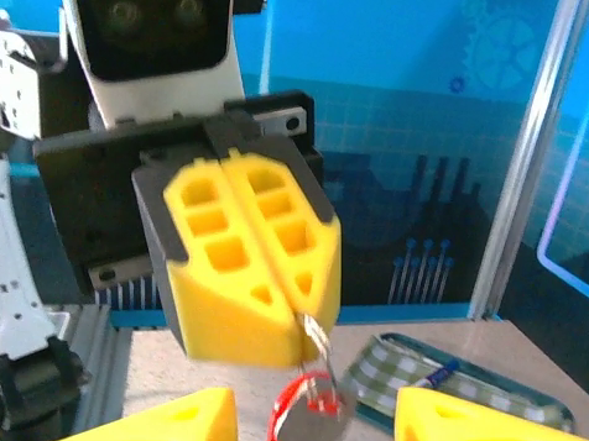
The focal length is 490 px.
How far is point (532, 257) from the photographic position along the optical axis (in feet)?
2.929

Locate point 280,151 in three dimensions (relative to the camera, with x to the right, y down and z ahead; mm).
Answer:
(-4, -22, 157)

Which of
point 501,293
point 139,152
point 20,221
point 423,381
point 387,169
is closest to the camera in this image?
point 139,152

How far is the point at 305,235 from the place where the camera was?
140mm

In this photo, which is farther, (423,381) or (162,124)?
(423,381)

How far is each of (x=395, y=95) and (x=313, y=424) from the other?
0.746m

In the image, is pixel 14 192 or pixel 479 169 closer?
pixel 14 192

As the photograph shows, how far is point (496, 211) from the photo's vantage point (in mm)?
935

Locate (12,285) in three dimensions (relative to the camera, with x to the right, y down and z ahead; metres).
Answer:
(-0.269, 0.063, 0.466)

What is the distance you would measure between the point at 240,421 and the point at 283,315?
0.558m

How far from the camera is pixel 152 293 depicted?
2.755 ft

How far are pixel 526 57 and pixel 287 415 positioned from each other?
2.884 feet

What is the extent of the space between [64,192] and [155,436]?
0.105m

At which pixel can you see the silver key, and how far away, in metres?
[318,424], 0.118 metres

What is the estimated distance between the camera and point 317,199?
145 millimetres

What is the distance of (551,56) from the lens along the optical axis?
2.689ft

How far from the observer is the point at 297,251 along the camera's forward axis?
0.458 feet

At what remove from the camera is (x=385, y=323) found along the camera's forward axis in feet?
2.964
